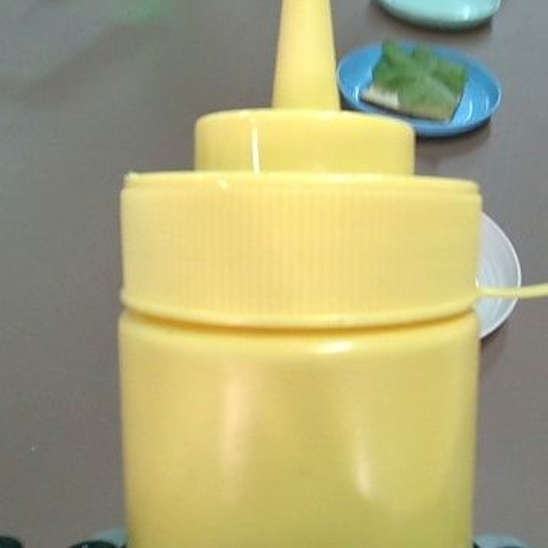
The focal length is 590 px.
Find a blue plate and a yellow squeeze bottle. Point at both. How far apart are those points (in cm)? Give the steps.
Blue plate: pixel (483, 93), depth ≈ 70.8 cm
Yellow squeeze bottle: pixel (298, 329), depth ≈ 7.7 cm
Gap across the image ≈ 28.8 cm
Depth gap = 70.8 - 7.7 = 63.1 cm
Total distance = √(gap across the image² + depth gap²) = √(28.8² + 63.1²) = 69.4 cm
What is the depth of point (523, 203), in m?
0.592
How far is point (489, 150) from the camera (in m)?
0.653
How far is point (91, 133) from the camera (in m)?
0.603
